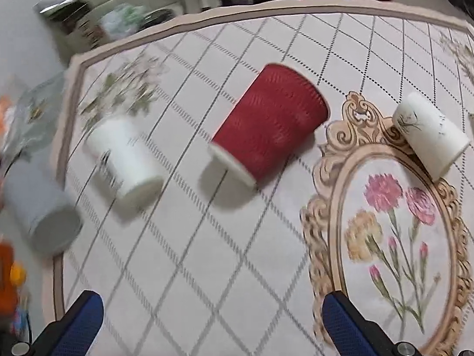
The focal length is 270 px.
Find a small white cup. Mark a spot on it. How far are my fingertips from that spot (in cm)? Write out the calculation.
Where the fingertips would meet: at (210, 283), depth ~ 13.1 cm
Small white cup: at (125, 162), depth ~ 25.5 cm
Forward = object depth - fingertip depth = 25.5 - 13.1 = 12.4 cm
Right of the fingertips ~ -8.6 cm
Down from the fingertips ~ -8.6 cm
Straight-line distance = sqrt(forward**2 + right**2 + down**2) = sqrt(12.4**2 + (-8.6)**2 + (-8.6)**2) = 17.4 cm
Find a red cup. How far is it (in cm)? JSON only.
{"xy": [268, 130], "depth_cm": 22.2}
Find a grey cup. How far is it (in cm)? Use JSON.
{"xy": [42, 210], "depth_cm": 24.9}
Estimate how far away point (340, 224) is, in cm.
24.7
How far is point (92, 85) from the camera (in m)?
0.379
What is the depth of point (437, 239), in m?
0.216
